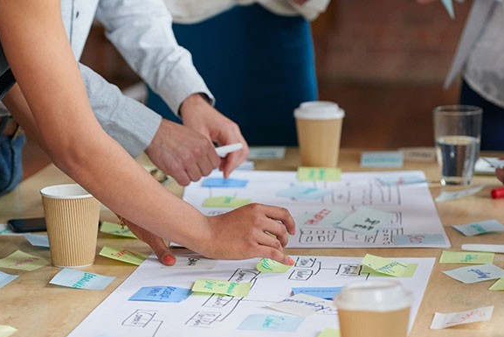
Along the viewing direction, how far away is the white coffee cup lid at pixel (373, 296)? About 1.23 m.
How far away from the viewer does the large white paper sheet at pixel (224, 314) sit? About 1.52 m.
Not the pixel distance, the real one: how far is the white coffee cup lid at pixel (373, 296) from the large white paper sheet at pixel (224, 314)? About 0.34 m.
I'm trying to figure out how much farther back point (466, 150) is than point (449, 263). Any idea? About 0.53 m.
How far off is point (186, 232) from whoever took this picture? About 1.62 m.
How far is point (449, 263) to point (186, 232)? About 0.40 m.
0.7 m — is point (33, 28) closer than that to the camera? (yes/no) No.
